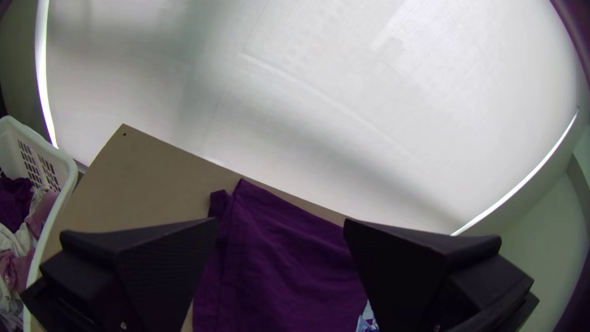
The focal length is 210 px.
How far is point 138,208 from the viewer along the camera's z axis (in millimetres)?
292

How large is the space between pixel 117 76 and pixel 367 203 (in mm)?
706

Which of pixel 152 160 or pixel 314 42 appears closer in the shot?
pixel 314 42

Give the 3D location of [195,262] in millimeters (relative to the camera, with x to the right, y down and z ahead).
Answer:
(-36, 39, 78)

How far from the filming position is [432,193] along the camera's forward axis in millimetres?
549

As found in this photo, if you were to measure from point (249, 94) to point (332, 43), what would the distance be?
16.5 cm

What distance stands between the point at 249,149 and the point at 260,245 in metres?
0.20

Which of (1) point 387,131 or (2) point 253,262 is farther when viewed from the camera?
(1) point 387,131

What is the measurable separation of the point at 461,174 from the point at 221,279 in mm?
704

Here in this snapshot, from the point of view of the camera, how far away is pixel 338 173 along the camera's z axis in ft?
1.60

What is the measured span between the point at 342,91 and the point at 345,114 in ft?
0.16

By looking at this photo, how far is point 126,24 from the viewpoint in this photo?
232 millimetres

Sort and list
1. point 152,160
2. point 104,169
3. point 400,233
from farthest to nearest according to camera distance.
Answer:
point 152,160, point 104,169, point 400,233

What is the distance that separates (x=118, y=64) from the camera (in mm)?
287

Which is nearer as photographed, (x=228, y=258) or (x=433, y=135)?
(x=228, y=258)

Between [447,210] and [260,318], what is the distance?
77.5cm

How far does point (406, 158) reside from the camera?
0.45 meters

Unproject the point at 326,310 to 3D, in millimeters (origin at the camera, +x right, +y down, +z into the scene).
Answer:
(87, 264, 329)

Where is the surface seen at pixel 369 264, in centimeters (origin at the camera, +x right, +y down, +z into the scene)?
(3.9, 4.1, 7.9)

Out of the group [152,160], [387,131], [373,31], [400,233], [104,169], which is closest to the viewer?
[400,233]

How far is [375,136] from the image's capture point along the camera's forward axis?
40.9 centimetres

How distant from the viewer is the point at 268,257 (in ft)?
1.11

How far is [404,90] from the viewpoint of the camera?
32.8cm
